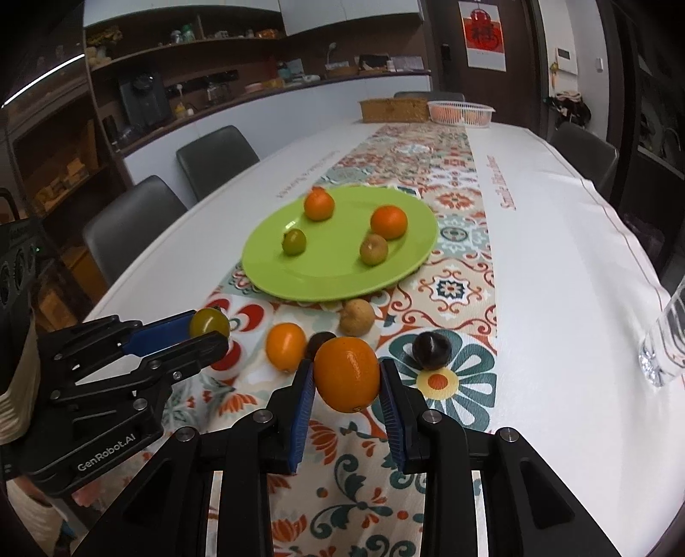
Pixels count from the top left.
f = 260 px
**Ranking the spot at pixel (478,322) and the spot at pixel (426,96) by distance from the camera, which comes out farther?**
The spot at pixel (426,96)

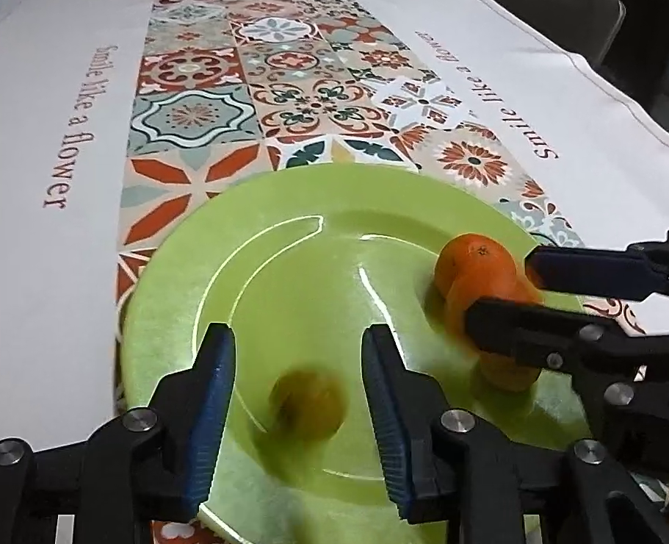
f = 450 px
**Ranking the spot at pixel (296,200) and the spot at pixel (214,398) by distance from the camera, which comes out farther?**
The spot at pixel (296,200)

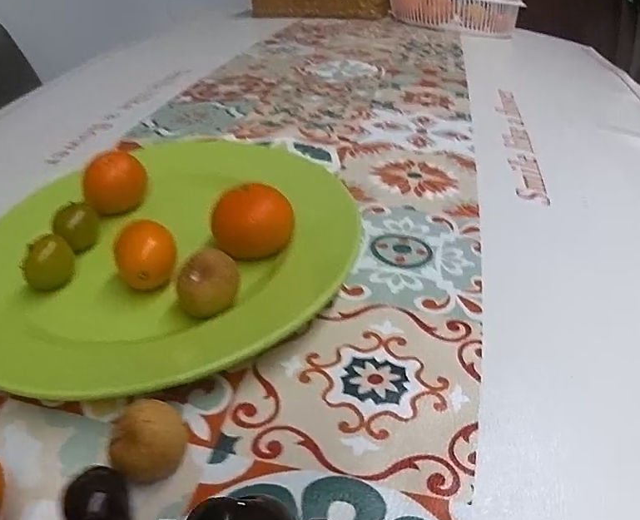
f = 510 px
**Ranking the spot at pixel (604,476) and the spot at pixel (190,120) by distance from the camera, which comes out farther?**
The spot at pixel (190,120)

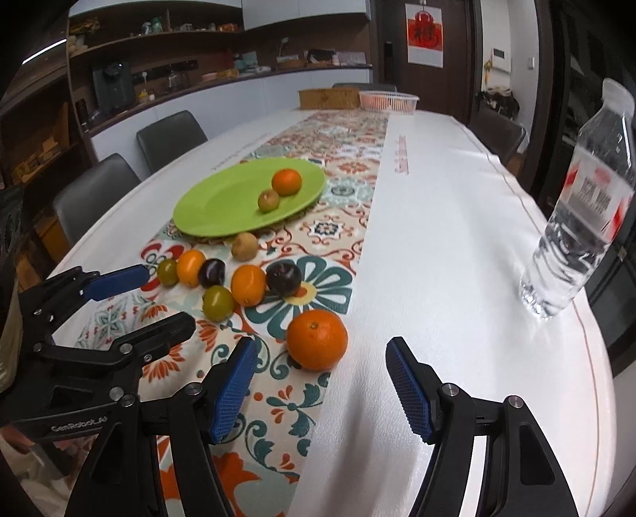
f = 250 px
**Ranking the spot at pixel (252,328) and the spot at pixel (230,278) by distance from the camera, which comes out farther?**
The spot at pixel (230,278)

